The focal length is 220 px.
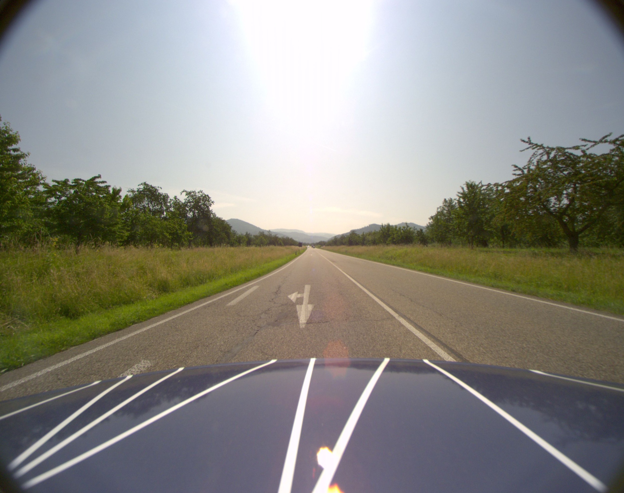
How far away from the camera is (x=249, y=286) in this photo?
9.69 meters

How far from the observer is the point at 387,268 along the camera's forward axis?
15584mm

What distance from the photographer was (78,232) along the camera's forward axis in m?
13.6

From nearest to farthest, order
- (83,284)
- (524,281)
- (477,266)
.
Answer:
(83,284) < (524,281) < (477,266)

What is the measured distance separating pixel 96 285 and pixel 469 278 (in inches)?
578

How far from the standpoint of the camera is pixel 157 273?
835 centimetres

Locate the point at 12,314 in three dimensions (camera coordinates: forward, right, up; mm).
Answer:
(4758, -6535, -1423)

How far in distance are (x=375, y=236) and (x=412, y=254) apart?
1661 inches

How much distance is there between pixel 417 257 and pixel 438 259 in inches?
164

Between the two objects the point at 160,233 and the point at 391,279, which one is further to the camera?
the point at 160,233

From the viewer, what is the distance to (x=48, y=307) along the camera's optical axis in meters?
5.34

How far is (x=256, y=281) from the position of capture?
11.2 metres

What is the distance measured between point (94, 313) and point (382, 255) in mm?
25336

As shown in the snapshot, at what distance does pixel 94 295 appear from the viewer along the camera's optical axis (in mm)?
6142

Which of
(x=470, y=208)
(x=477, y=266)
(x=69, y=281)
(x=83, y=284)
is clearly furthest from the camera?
(x=470, y=208)

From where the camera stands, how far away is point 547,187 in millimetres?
15942

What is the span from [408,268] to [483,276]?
450 centimetres

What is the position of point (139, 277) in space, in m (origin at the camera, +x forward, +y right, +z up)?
(8.25, -6.55, -1.07)

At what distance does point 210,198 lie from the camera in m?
37.4

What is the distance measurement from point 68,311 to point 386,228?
2442 inches

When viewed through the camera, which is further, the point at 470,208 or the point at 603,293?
the point at 470,208

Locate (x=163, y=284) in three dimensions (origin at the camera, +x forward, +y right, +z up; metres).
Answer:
(8.06, -5.52, -1.32)

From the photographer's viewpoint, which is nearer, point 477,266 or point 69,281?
point 69,281
